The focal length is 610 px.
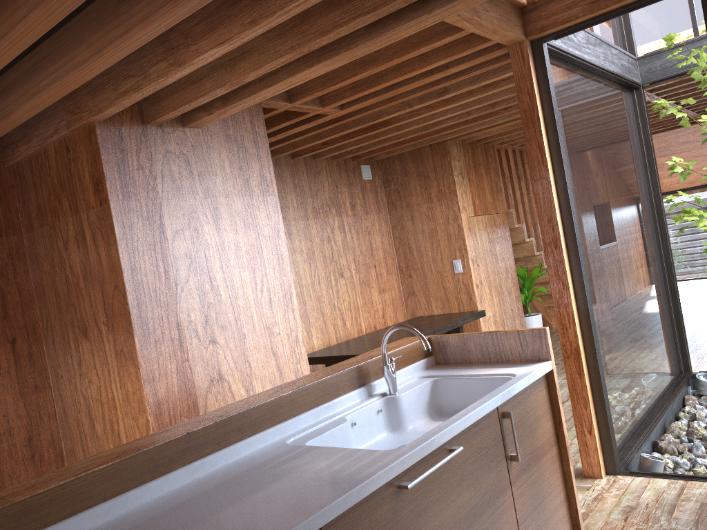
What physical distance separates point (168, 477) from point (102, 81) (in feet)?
5.25

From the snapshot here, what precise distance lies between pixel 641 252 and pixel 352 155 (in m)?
2.61

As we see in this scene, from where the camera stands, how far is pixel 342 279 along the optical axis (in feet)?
18.4

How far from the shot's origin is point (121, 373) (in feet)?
8.74

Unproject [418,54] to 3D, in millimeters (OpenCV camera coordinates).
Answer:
(299, -1156, 3311)

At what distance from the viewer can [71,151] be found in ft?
8.85

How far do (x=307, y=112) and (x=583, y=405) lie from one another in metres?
2.35

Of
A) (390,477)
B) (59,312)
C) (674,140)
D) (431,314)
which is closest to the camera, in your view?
(390,477)

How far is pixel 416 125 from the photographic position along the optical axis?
4813 millimetres

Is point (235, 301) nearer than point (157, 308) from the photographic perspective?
No

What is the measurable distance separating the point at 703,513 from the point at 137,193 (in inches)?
111

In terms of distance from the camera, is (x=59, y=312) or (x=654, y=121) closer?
(x=59, y=312)

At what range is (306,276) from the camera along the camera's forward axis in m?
5.25

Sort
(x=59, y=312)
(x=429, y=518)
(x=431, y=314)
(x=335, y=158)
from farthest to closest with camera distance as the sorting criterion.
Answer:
(x=431, y=314), (x=335, y=158), (x=59, y=312), (x=429, y=518)

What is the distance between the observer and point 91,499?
4.98ft

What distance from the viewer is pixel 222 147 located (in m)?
3.08

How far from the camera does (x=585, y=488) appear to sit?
3087 mm

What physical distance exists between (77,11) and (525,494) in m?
2.21

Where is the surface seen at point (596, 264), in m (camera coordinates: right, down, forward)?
(1.35, -0.02, 3.55)

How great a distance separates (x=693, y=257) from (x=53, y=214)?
10.3m

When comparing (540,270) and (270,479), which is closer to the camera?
(270,479)

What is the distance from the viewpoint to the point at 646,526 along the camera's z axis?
2604mm

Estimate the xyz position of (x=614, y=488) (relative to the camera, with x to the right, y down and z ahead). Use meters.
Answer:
(1.24, 1.09, 3.03)
